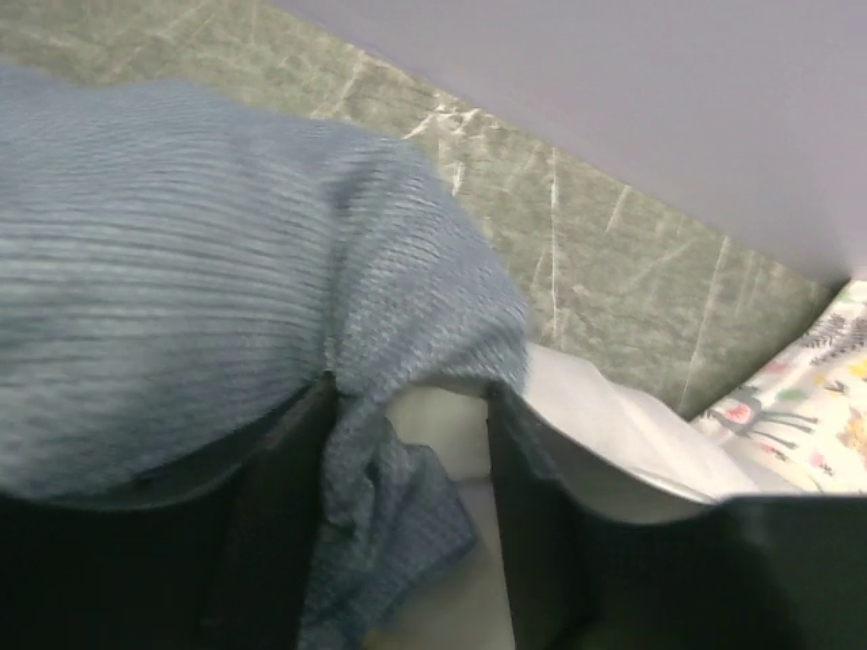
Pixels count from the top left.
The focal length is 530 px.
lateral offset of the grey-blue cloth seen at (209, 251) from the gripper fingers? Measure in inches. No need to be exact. 2 in to the left.
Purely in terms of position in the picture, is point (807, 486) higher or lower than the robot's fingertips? Lower.
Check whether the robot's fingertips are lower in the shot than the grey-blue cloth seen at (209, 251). Yes.
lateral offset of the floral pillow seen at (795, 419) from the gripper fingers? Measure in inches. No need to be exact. 13 in to the right.
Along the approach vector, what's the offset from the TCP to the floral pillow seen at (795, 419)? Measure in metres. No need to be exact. 0.15 m.
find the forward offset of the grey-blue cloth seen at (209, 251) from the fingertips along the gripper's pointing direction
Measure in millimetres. 23 mm.
